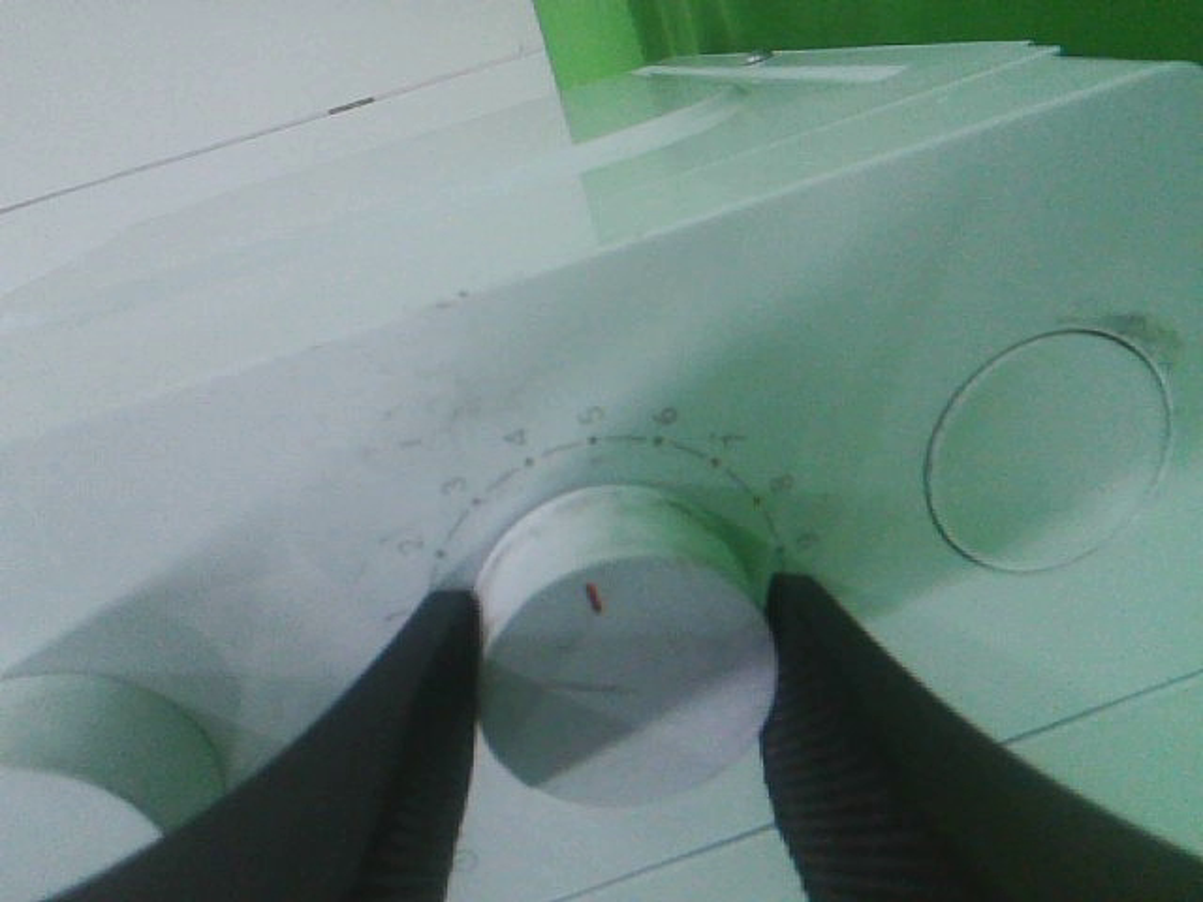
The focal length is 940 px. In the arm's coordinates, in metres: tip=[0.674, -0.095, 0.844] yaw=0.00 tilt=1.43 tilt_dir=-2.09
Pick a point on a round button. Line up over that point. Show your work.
Round button: at (1046, 455)
Going straight down, the gripper lands at: (930, 562)
Gap right in the image: about -0.009 m, ignoring height (the point only appears right of the landing spot because of the viewpoint)
Gap up in the image: about 0.001 m
Image right, in the arm's axes = (cos(yaw), sin(yaw)) = (cos(0.00), sin(0.00)) = (1.000, 0.000)
Image up, in the arm's axes = (-sin(yaw), cos(yaw)) = (0.000, 1.000)
Move = gap right * image right + gap up * image up = -0.009 * (1.000, 0.000) + 0.001 * (0.000, 1.000) = (-0.009, 0.001) m
New position = tip + move = (0.674, -0.095) + (-0.009, 0.001) = (0.665, -0.094) m
Distance to move = sqrt((-0.009)^2 + 0.001^2) = 0.009 m
Lined up already (within 0.02 m)? 0.009 < 0.02, so yes
